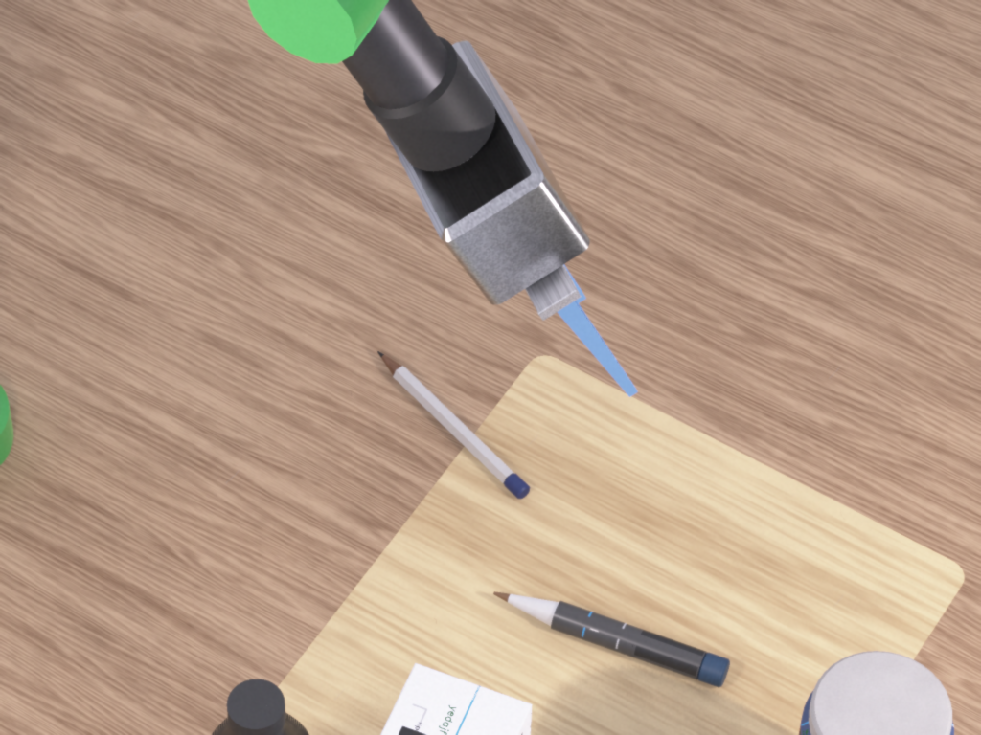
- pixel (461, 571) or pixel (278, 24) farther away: pixel (461, 571)
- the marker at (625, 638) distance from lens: 2.0 metres
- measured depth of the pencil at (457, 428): 2.1 metres
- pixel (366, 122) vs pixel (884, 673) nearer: pixel (884, 673)
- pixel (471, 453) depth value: 2.1 metres
